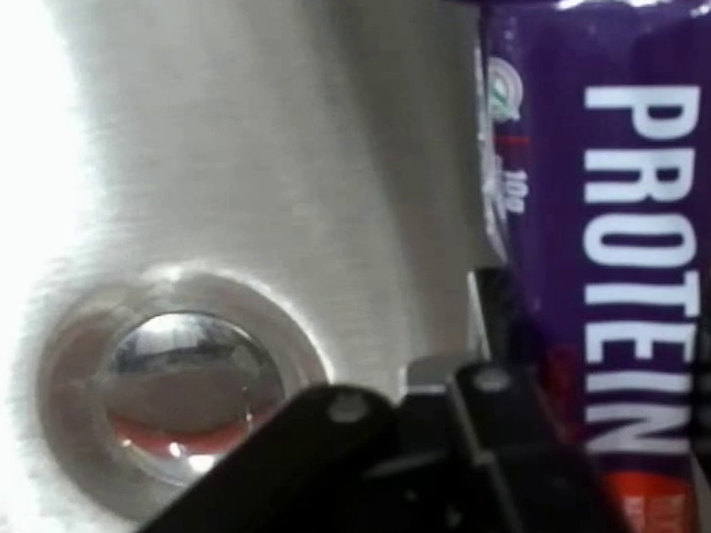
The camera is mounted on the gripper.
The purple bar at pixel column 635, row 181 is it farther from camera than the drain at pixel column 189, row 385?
No
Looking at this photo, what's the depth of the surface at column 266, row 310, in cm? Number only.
22.8
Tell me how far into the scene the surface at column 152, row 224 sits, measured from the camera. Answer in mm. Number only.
222
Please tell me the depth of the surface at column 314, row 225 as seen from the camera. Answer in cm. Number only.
22.0
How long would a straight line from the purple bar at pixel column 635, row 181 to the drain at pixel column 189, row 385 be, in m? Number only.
0.135
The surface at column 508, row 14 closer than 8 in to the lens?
Yes
